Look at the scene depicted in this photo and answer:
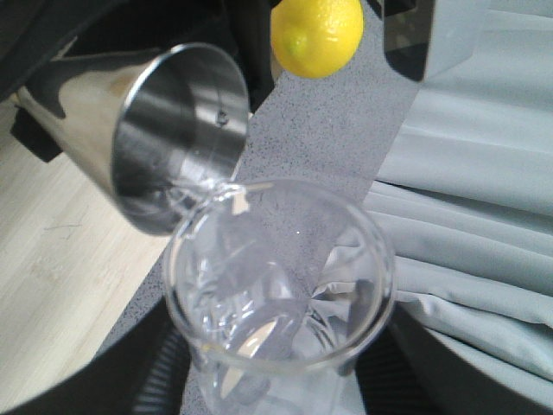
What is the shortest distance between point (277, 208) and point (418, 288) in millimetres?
446

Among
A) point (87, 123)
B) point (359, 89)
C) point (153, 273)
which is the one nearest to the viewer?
point (87, 123)

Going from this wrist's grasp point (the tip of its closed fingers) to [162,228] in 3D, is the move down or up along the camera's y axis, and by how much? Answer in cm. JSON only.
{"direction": "up", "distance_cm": 2.4}

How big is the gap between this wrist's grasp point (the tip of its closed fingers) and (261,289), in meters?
0.016

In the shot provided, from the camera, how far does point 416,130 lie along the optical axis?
665mm

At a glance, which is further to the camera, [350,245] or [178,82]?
[350,245]

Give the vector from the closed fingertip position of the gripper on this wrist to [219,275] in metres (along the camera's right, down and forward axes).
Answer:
(-0.018, -0.010, 0.002)

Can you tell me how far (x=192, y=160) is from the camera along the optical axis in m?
0.123

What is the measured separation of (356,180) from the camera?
1.907 ft

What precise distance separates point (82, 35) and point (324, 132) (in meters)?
0.372

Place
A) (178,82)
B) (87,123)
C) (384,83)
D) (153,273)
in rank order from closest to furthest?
(87,123) < (178,82) < (153,273) < (384,83)

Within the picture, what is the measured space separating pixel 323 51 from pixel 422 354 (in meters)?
0.229

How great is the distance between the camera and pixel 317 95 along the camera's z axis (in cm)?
43.4

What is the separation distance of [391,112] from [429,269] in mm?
231

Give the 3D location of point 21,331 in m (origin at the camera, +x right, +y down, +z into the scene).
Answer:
(-0.134, 0.069, 0.221)

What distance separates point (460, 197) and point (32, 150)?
1.898 ft

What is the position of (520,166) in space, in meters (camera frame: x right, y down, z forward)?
(0.322, -0.043, 0.570)

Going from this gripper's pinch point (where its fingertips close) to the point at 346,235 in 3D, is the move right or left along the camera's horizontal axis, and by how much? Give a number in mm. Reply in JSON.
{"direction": "right", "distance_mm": 23}

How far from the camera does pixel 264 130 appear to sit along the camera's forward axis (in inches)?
14.78

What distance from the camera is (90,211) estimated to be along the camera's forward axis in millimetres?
236

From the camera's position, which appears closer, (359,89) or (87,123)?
(87,123)

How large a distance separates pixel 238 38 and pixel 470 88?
0.637 meters

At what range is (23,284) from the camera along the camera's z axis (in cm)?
21.6

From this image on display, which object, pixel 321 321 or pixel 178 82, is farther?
pixel 321 321

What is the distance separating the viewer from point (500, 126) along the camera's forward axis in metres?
0.640

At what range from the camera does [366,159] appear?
59.3 cm

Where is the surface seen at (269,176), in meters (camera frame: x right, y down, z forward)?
(-0.010, -0.021, 0.402)
